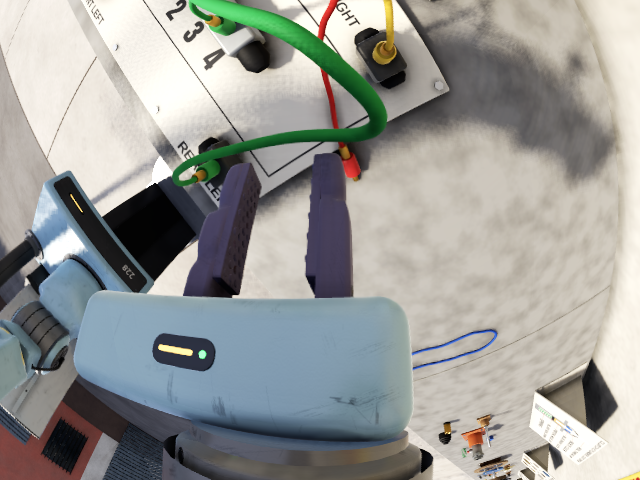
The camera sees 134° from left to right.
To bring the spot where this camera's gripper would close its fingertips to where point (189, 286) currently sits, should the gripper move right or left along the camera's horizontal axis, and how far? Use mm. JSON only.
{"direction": "left", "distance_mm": 41}

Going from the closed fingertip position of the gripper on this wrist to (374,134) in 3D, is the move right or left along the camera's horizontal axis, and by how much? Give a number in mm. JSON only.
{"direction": "right", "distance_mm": 18}

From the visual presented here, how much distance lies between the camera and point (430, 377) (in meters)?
0.49

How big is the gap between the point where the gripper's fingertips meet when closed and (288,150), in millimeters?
181

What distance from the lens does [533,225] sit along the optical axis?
0.996 ft

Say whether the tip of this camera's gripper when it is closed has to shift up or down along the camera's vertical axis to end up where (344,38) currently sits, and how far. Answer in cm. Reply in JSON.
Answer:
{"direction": "up", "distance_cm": 16.5}

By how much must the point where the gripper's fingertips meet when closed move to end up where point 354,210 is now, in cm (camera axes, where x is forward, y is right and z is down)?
(21.3, 4.4, -0.5)

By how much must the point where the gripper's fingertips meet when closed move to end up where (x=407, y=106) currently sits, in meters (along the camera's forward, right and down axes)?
(0.128, 0.090, -0.103)

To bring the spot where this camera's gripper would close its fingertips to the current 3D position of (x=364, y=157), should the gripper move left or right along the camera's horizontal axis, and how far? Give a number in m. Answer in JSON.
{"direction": "right", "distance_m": 0.052}

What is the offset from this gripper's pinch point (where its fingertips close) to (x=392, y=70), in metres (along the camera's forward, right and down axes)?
(0.083, 0.064, -0.114)

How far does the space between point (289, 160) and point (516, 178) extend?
0.28 meters

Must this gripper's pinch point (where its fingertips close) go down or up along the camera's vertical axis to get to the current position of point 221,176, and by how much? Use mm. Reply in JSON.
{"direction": "up", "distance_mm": 35}

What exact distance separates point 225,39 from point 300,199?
201 mm

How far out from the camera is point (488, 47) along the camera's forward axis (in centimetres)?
20.6

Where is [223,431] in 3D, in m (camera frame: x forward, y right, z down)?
(0.046, -0.021, 0.041)

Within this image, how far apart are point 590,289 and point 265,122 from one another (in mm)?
638

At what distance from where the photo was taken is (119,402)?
12.426 feet

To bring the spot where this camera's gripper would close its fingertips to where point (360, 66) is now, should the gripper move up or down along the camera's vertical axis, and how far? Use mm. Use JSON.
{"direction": "up", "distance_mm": 139}

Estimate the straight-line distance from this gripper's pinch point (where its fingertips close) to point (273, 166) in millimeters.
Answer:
190

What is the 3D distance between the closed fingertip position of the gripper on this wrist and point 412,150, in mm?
209
